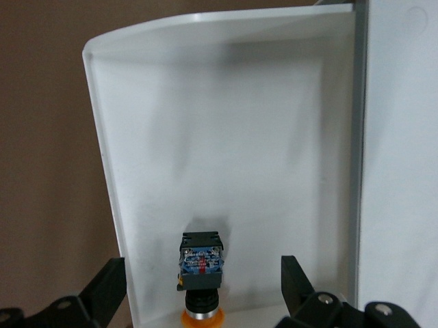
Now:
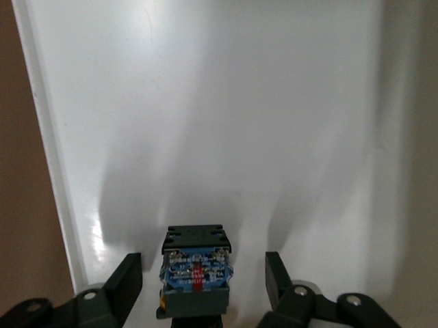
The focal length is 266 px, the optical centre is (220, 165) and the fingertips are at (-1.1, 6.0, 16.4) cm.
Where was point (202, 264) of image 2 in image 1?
[205, 257]
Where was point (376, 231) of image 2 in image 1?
[324, 235]
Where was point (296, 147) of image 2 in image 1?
[267, 181]
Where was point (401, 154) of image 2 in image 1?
[339, 184]
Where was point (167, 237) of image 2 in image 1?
[182, 240]
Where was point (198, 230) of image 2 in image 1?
[202, 235]
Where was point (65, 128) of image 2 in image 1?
[118, 173]
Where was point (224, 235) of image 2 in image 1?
[219, 238]
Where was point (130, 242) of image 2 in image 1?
[159, 242]
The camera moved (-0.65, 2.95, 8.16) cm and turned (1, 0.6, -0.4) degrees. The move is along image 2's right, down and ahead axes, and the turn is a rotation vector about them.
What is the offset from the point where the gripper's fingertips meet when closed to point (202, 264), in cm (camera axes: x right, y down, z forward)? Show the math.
In image 1: (205, 257)
Lens distortion: small
Corrected for the turn = (205, 257) rotated by (-1, -0.6, 0.4) degrees = (201, 262)
Parallax in y = 262 - 264 = -2 px, too small to triangulate
Depth ≈ 13.4 cm
Right of the camera = (x - centre x) · depth / focal length = (202 - 220) · 13.4 / 266 = -0.9 cm
Down from the camera = (y - centre y) · depth / focal length = (264 - 165) · 13.4 / 266 = 5.0 cm
Offset = (right, down, depth) - fingertips = (-0.9, 5.0, 13.4) - (-1.1, 6.0, 16.4) = (0.2, -1.0, -3.0) cm
Between the fingers? maybe
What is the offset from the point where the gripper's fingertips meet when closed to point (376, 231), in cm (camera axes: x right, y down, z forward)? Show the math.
In image 1: (324, 235)
Lens distortion: small
Corrected for the turn = (324, 235) rotated by (-1, -0.6, 0.4) degrees = (321, 240)
Parallax in x = 321 - 376 = -55 px
Pixels from centre = 321 - 220 = 101 px
Depth = (focal length · move right - pixels from centre · move ahead) / parallax = (266 · (-0.65) - 101 · 8.16) / (-55) = (-172.9 - 824.16) / (-55) = -997.06 / (-55) = 18.1 cm
Right of the camera ≈ 10.8 cm
Down from the camera ≈ 4.6 cm
Offset = (right, down, depth) - fingertips = (10.8, 4.6, 18.1) - (-1.1, 6.0, 16.4) = (11.9, -1.4, 1.7) cm
Between the fingers? no
